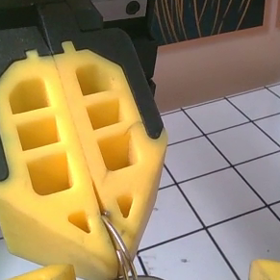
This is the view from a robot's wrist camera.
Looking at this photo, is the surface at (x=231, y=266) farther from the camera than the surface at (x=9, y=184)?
Yes
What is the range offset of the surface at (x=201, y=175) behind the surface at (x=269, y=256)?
13.7 centimetres
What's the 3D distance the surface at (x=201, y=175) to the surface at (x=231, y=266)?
17.5 centimetres
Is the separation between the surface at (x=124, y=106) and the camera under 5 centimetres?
No
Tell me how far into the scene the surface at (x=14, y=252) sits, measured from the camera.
11.0 centimetres
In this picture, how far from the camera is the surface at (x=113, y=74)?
11.5 centimetres
